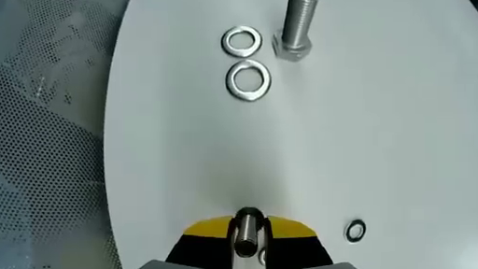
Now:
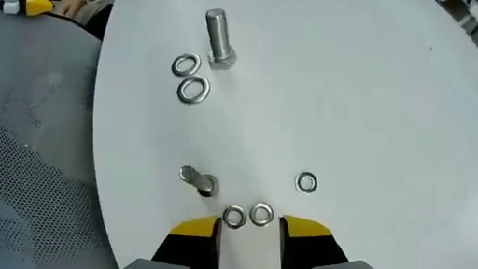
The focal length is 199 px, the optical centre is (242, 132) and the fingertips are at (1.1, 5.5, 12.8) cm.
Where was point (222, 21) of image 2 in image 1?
[312, 3]
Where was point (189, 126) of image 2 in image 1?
[235, 129]
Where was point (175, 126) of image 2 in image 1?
[215, 123]
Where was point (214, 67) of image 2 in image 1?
[279, 56]
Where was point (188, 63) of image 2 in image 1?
[243, 39]
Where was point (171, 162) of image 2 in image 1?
[201, 166]
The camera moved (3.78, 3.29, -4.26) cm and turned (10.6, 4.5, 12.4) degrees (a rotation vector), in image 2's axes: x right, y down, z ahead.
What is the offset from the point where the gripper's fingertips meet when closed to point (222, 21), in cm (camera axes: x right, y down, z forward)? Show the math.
Match in image 1: (312, 3)
Lens distortion: too large to triangulate
Estimated depth ≈ 16.4 cm
Right of the camera ≈ -1.8 cm
Down from the camera ≈ -10.3 cm
Offset = (right, down, depth) - fingertips = (-1.8, -10.3, 16.4) - (1.1, 5.5, 12.8) = (-2.9, -15.8, 3.6) cm
Between the fingers? no
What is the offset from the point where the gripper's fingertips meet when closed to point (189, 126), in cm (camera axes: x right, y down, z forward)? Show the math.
Match in image 1: (235, 129)
Lens distortion: small
Without the rotation = (235, 129) rotated by (-10.6, -4.5, -12.4) degrees = (223, 169)
Shift in y = 169 - 126 = 43 px
Pixels from centre = 169 - 132 = 37 px
Depth = (focal length · move down - pixels from centre · move ahead) / shift = (199 · 3.29 - 37 · (-4.26)) / 43 = (654.71 - (-157.62)) / 43 = 812.33 / 43 = 18.9 cm
Right of the camera = (x - centre x) · depth / focal length = (189 - 242) · 18.9 / 199 = -5.0 cm
Down from the camera = (y - centre y) · depth / focal length = (126 - 132) · 18.9 / 199 = -0.6 cm
Offset = (right, down, depth) - fingertips = (-5.0, -0.6, 18.9) - (1.1, 5.5, 12.8) = (-6.1, -6.1, 6.1) cm
Between the fingers? no
